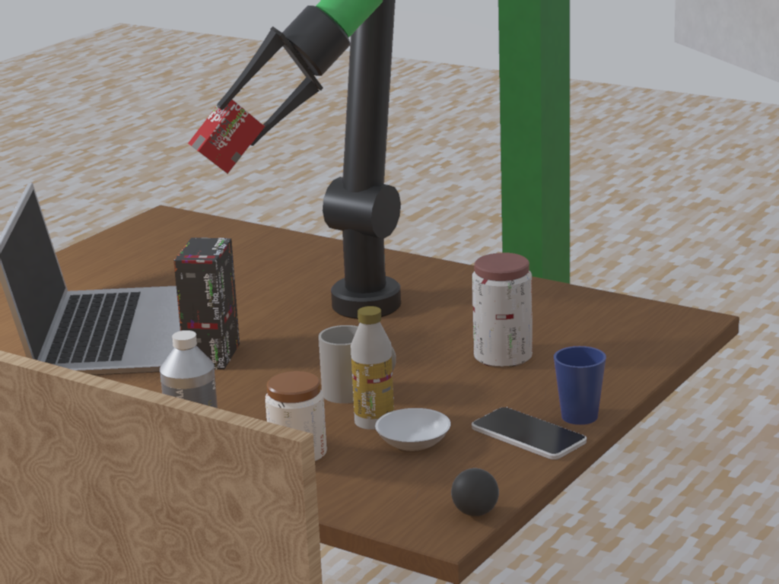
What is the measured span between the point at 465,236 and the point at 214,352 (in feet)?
9.958

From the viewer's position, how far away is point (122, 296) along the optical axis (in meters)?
2.723

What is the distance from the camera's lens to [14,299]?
244.2 centimetres

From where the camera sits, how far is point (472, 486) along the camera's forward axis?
6.661 feet

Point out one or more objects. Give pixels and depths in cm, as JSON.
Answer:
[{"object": "box", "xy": [226, 135], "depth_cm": 229.9}, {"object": "laptop", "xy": [79, 315], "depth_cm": 265.5}]

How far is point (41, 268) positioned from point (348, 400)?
1.868 feet

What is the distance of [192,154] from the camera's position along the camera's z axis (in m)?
6.375

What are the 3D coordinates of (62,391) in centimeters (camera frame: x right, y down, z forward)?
(-33.7, 10.3, 179.2)

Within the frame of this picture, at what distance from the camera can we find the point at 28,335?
8.103 feet

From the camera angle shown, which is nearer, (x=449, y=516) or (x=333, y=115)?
(x=449, y=516)

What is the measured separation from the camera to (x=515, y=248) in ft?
14.080

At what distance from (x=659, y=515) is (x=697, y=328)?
4.306 ft

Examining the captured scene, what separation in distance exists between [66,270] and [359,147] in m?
0.607

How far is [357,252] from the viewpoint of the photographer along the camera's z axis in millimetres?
2612

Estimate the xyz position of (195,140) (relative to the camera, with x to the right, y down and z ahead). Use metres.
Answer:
(-0.255, -0.200, 2.289)

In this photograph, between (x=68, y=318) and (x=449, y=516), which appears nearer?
(x=449, y=516)

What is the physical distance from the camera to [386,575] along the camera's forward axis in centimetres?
359.9

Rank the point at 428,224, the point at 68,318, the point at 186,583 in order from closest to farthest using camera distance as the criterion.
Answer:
1. the point at 186,583
2. the point at 68,318
3. the point at 428,224
